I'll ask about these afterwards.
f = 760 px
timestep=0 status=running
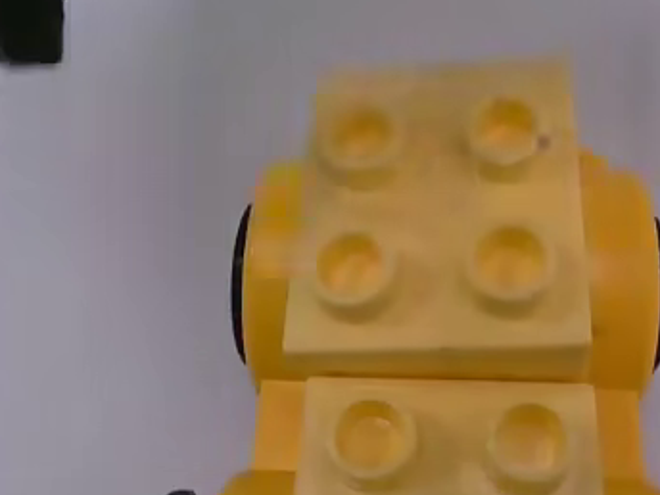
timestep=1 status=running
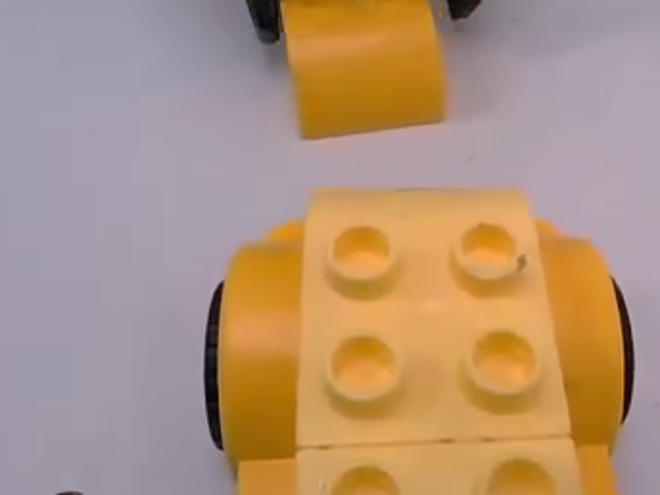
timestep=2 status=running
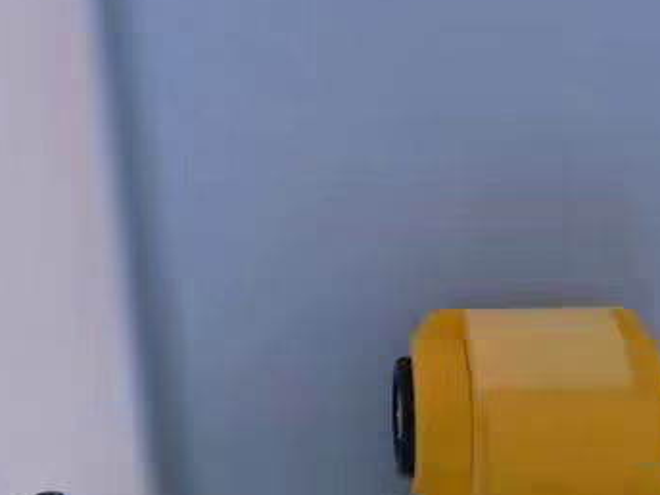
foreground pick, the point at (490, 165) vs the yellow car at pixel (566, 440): The yellow car at pixel (566, 440).
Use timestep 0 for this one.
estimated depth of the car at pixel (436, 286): 8.0 cm.
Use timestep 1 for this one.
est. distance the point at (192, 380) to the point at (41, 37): 10.7 cm.
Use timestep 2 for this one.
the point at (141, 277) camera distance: 18.8 cm.
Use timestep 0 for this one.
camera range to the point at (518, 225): 7.9 cm.
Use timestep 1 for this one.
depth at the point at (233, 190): 16.2 cm.
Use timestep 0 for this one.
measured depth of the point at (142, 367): 12.8 cm.
